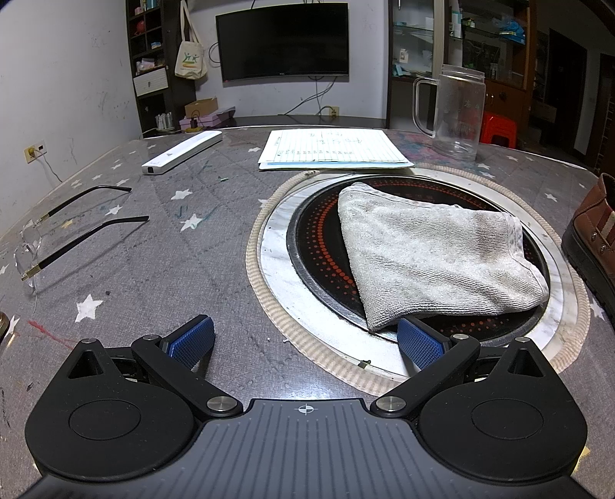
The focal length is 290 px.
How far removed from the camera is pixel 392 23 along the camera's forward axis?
1.325 metres

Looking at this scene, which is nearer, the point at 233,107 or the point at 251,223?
the point at 251,223

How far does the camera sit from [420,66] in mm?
1511

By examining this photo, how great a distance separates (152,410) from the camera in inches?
2.08

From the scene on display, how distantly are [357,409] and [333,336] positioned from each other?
93 mm

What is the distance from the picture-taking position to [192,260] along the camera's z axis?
0.205m

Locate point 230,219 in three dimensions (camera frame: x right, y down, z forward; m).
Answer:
(-0.067, -0.029, 0.250)

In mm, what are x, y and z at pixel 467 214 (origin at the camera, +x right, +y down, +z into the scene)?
(131, -30, 207)

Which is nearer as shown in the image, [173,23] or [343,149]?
[343,149]

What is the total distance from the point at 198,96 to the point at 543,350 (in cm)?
270.1

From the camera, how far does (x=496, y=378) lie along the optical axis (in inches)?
2.40

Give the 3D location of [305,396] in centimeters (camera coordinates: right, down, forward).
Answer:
(0.0, 6.8, 12.4)

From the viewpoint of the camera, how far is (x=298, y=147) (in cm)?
38.8

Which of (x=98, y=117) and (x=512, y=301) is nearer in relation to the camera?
(x=512, y=301)

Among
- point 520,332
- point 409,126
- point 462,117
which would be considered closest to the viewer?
point 520,332

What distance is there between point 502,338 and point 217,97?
8.497 feet

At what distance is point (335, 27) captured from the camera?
164.6 centimetres

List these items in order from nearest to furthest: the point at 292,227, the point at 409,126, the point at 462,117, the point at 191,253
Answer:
the point at 191,253, the point at 292,227, the point at 462,117, the point at 409,126

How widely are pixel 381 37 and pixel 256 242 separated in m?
2.245

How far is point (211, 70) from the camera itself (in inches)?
77.74

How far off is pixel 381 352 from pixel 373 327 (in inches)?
0.63

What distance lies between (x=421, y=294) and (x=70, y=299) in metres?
0.256

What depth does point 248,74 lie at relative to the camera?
1968mm
